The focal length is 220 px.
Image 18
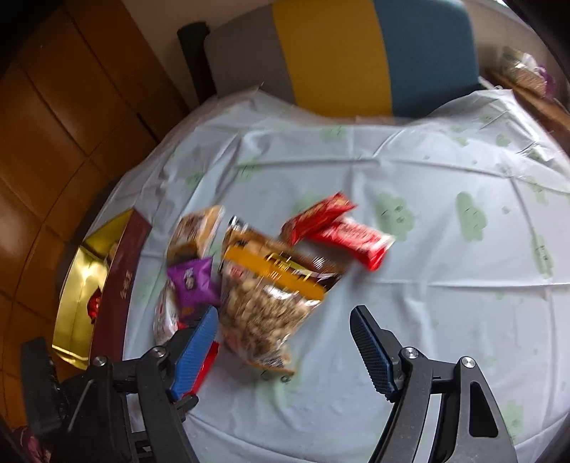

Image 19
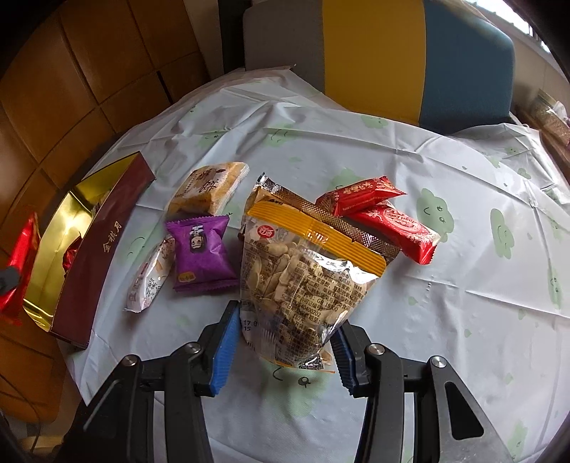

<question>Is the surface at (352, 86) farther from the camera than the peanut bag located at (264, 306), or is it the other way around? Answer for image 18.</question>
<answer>surface at (352, 86)</answer>
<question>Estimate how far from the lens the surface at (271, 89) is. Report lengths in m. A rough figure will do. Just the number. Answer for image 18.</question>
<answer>0.72</answer>
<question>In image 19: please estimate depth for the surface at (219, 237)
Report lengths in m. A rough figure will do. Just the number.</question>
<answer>0.17</answer>
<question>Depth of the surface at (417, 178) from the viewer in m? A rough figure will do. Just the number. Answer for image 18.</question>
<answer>0.22</answer>
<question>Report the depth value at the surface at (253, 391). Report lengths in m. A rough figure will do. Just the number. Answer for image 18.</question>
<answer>0.16</answer>
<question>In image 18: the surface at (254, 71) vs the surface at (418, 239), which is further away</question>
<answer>surface at (254, 71)</answer>
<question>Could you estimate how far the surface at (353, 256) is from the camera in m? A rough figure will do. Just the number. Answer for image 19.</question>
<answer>0.10</answer>
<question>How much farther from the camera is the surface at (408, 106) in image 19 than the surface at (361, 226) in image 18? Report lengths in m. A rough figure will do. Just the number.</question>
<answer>0.37</answer>
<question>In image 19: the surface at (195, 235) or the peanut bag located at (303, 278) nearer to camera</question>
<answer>peanut bag located at (303, 278)</answer>
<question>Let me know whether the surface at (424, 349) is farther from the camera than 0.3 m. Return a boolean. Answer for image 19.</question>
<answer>false</answer>
